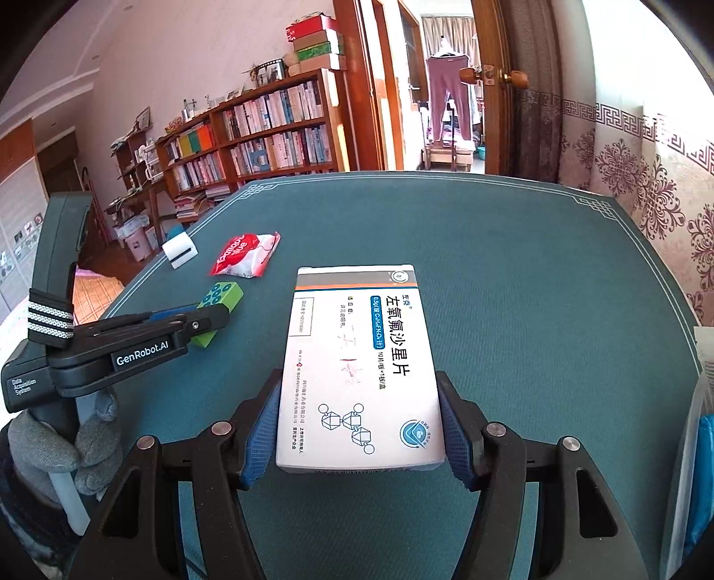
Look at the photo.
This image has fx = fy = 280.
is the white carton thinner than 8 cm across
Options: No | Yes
Yes
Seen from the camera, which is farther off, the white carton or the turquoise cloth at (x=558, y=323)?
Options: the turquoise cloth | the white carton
the turquoise cloth
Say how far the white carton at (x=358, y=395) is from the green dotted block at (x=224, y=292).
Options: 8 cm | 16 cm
16 cm
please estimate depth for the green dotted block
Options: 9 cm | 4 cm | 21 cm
21 cm
